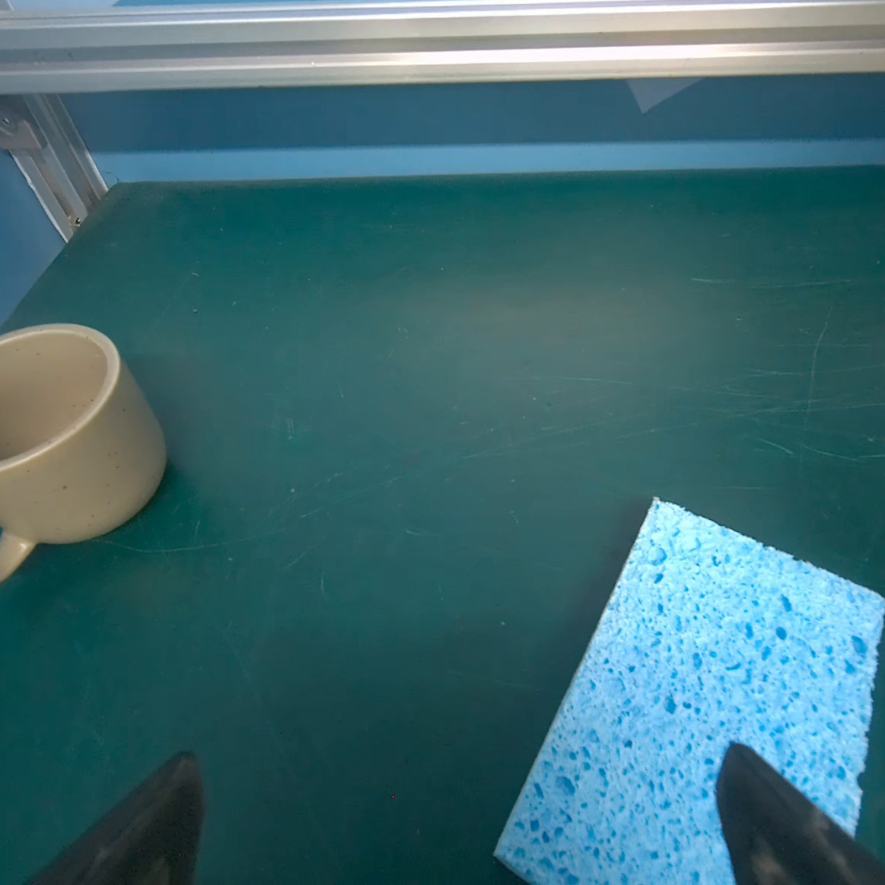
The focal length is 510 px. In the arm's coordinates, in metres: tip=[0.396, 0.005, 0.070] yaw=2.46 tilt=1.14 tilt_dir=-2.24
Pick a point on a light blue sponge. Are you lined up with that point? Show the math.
Light blue sponge: at (735, 642)
Where the gripper would land if lowered vertically: (466, 794)
Offset right in the picture ≈ 0.083 m
Offset up in the picture ≈ 0.035 m
Picture right, in the arm's axes = (cos(yaw), sin(yaw)) = (cos(2.46), sin(2.46)) = (-0.777, 0.630)
Picture up, in the arm's axes = (-sin(yaw), cos(yaw)) = (-0.630, -0.777)
Move = offset right · picture right + offset up · picture up = 0.083 · (-0.777, 0.630) + 0.035 · (-0.630, -0.777) = (-0.087, 0.025) m
Goal = tip + move = (0.396, 0.005) + (-0.087, 0.025) = (0.309, 0.030) m
Length of the move = √((-0.087)² + 0.025²) = 0.091 m
Lined up (within 0.02 m)? 0.091 ≥ 0.02, so no
